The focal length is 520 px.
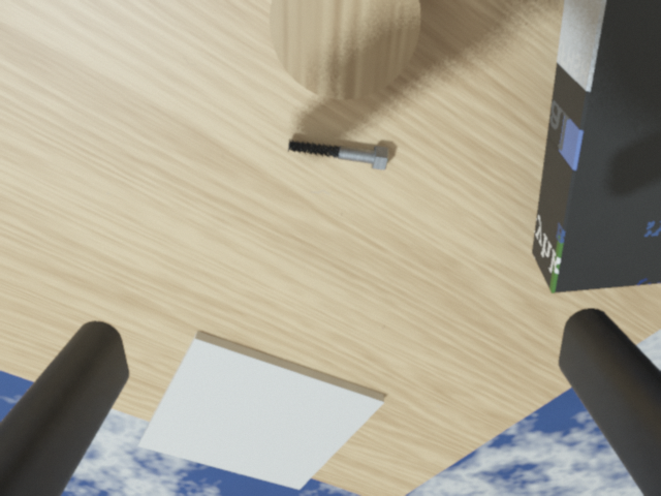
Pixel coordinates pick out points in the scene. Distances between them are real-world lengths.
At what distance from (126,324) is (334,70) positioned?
16.8 centimetres

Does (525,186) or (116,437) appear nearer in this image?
(525,186)

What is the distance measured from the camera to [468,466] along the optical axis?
31.7cm

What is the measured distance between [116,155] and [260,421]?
0.16 metres

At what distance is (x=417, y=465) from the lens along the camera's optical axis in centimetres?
31.3

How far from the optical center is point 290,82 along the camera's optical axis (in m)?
0.17

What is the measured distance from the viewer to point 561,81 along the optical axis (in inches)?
6.35

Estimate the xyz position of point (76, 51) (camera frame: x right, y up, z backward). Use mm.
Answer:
(-81, 62, -164)

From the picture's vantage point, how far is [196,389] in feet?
0.86

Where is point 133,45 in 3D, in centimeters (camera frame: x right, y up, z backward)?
(-6.2, 6.4, -16.3)

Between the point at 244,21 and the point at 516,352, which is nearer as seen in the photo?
the point at 244,21

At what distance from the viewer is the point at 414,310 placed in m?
0.23

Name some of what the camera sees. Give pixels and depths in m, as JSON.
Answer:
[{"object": "tile", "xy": [255, 413], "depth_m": 0.274}, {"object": "bolt", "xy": [344, 153], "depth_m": 0.178}]

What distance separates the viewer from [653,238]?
6.87 inches

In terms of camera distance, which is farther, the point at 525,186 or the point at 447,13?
the point at 525,186

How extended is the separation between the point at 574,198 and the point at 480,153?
36 mm

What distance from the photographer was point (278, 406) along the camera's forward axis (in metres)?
0.27

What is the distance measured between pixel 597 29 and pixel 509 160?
0.190ft
